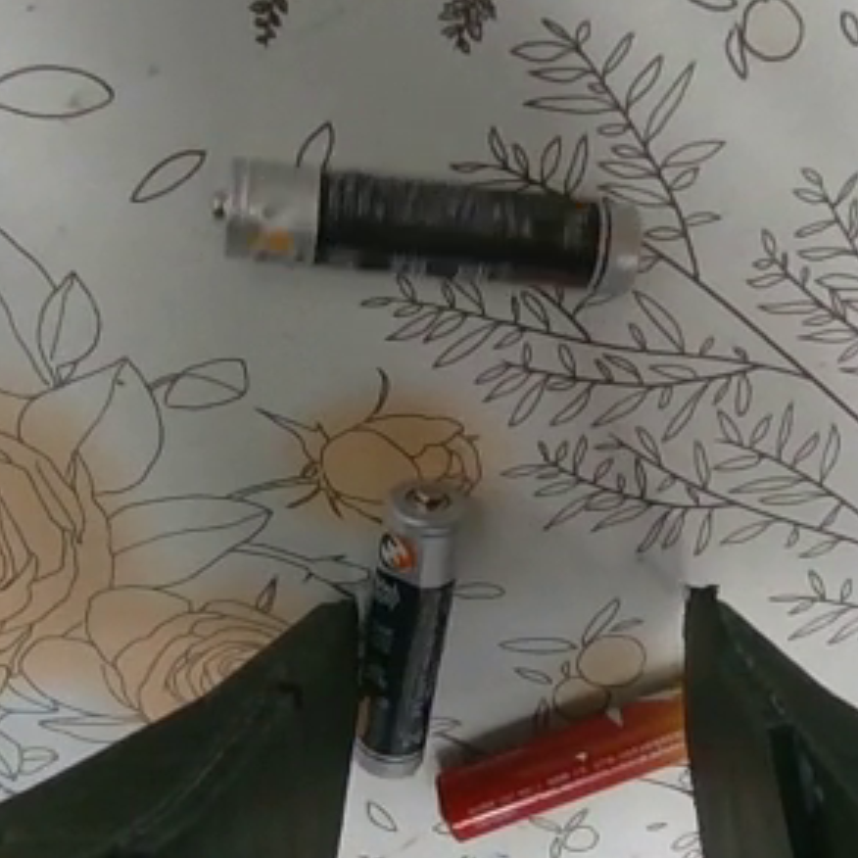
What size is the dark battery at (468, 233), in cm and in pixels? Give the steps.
Physical size ≈ 4.5 cm
Endpoints: (215, 205), (638, 252)
Apparent size = √((638 - 215)² + (252 - 205)²) = 426 px
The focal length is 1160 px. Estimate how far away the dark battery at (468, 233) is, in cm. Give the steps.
Depth = focal length · physical size / apparent size = 1160 · 4.5 / 426 = 12.3 cm
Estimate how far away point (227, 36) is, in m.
0.111
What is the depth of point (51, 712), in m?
0.152
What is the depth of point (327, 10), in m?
0.111
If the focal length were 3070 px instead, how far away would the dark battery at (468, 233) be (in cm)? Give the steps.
Depth = focal length · physical size / apparent size = 3070 · 4.5 / 426 = 32.4 cm
